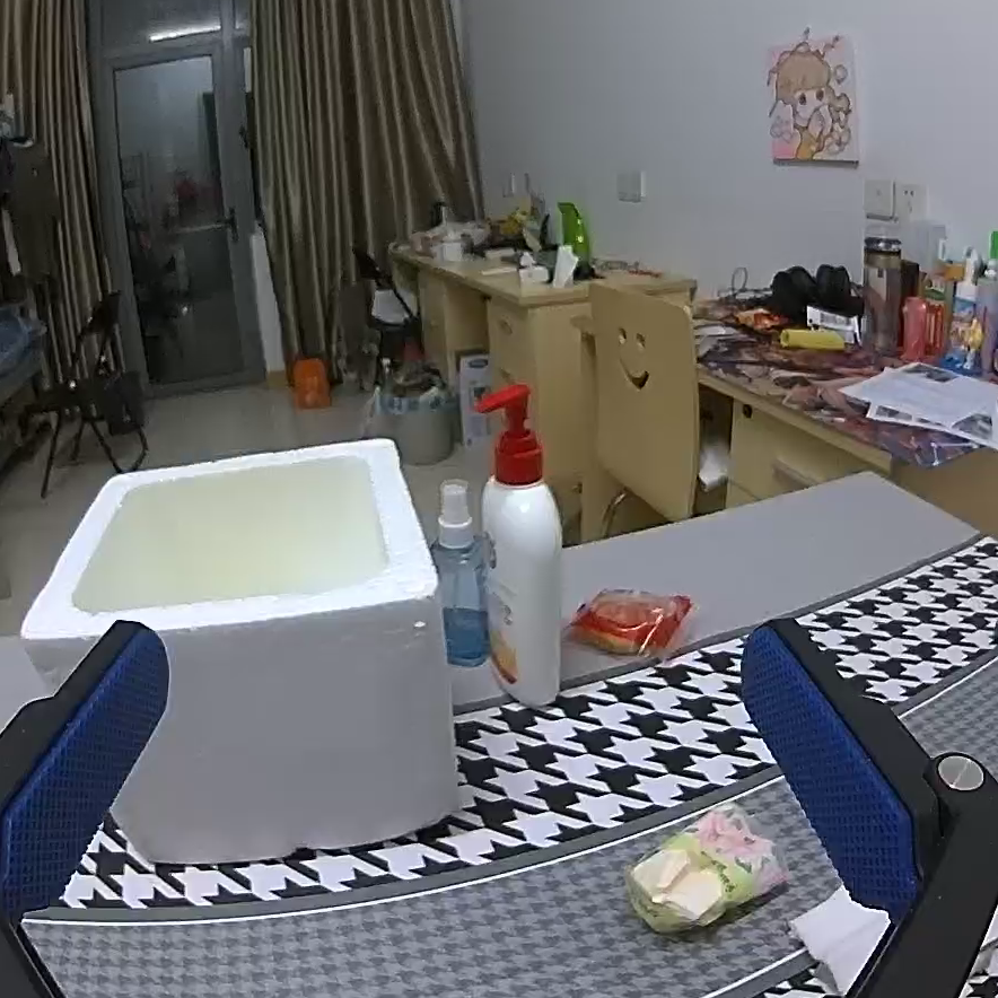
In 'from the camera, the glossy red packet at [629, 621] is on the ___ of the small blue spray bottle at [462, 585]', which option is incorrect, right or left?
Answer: left
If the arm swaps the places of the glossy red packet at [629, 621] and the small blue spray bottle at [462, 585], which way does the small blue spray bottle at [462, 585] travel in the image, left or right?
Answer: right
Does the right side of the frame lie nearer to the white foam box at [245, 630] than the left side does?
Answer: no
